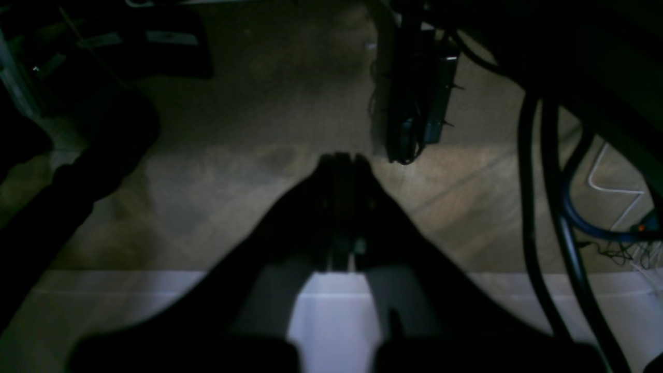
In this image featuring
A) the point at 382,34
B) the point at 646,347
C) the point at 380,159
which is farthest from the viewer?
the point at 646,347

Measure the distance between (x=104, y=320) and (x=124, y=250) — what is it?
24.4 centimetres

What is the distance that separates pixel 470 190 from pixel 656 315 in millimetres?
1022

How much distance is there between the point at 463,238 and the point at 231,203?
2.466 ft

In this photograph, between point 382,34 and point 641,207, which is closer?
point 382,34

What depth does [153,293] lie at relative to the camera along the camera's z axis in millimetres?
1027

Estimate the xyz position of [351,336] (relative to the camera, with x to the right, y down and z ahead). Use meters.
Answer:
(0.050, 0.495, 0.941)

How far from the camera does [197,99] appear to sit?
618 mm

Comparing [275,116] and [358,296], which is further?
[358,296]

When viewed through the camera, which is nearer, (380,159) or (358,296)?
(380,159)

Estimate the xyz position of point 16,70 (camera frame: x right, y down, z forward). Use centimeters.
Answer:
(-62.3, -23.2, 53.1)

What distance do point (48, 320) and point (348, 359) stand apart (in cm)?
104.7

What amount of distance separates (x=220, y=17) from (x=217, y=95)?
158 millimetres

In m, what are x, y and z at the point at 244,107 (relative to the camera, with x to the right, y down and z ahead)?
(-0.206, -0.183, 0.630)

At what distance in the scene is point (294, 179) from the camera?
770mm

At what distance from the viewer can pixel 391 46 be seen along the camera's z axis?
21.19 inches

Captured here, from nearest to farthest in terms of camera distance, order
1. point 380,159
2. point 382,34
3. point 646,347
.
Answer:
1. point 382,34
2. point 380,159
3. point 646,347

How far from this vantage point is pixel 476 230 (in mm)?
907

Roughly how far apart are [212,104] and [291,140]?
191mm

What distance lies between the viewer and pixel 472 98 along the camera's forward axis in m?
0.612

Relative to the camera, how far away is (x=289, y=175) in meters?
0.762

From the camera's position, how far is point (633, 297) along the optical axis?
3.610ft

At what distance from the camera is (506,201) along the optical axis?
0.815 metres
